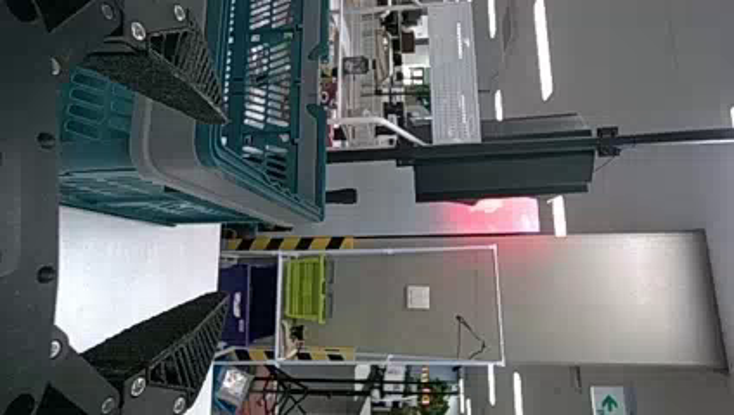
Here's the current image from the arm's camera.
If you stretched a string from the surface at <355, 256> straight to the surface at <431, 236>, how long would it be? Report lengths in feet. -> 1.5 feet
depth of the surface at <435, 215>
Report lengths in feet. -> 7.4 feet
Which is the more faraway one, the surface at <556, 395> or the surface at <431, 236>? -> the surface at <556, 395>
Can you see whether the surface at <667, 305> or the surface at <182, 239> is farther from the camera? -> the surface at <667, 305>
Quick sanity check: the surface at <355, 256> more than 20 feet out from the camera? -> no
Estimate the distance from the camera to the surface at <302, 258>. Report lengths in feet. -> 6.6 feet
